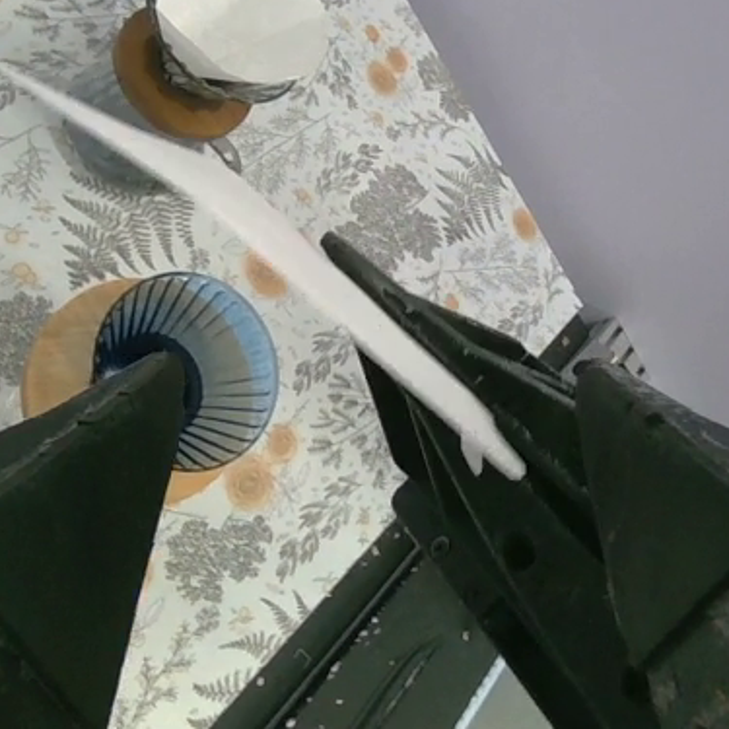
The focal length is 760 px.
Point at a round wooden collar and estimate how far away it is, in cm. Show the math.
Pixel: (179, 115)
Endpoints: (118, 38), (222, 135)
Size in the image = √((222 - 118)² + (135 - 38)²) = 142 px
Actual size ≈ 9.0 cm
Distance from the camera = focal length · actual size / size in the image = 760 · 9.0 / 142 = 48.2 cm
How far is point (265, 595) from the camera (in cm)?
55.3
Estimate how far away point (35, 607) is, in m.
0.084
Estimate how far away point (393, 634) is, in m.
0.610
